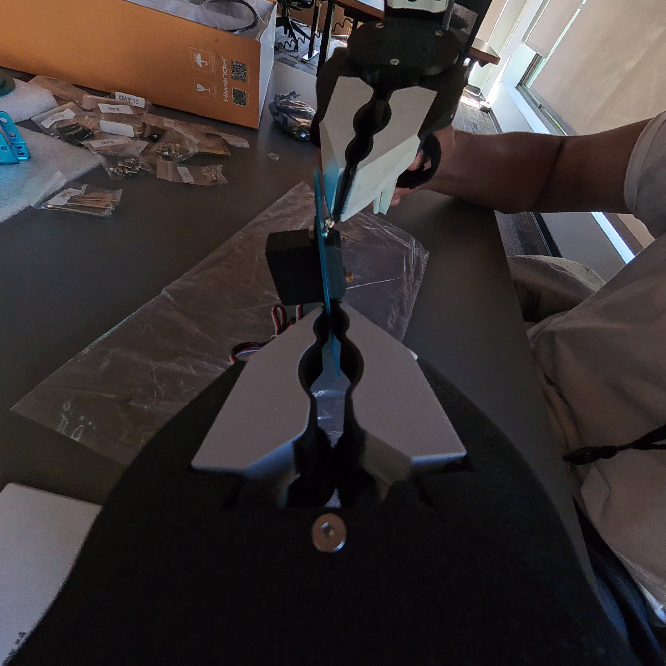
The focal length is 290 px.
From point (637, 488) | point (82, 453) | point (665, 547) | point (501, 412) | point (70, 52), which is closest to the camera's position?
point (82, 453)

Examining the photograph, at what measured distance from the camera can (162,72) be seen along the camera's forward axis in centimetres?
33.1

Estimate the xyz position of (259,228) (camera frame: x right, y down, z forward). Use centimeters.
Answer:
(-7.0, -9.9, 27.4)

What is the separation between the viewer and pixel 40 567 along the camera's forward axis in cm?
11.8

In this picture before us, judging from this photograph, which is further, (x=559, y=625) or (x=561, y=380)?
(x=561, y=380)

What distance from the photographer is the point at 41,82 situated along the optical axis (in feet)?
0.974

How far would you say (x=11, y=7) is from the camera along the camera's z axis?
284 millimetres

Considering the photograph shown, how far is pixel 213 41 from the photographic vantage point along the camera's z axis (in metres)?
0.312

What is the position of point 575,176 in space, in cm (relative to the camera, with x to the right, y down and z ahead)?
(30.4, -19.7, 35.9)

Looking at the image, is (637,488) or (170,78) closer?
(637,488)

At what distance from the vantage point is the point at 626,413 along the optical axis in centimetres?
30.3

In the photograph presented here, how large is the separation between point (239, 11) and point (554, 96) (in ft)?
12.385

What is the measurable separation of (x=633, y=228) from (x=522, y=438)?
2.192m

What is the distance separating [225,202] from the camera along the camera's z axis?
283 mm

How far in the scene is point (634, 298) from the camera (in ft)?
1.018

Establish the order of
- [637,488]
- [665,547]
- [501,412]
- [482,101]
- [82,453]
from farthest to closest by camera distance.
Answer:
[482,101], [637,488], [665,547], [501,412], [82,453]

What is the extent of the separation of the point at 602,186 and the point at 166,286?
48.2 cm

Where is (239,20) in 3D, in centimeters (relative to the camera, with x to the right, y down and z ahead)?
(-13.8, -45.7, 42.1)

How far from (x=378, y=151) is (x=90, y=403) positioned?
0.678 ft

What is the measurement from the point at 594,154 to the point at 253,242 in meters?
0.416

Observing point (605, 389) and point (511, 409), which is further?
point (605, 389)

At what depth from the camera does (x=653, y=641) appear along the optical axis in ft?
0.891

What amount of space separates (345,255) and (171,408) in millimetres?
197
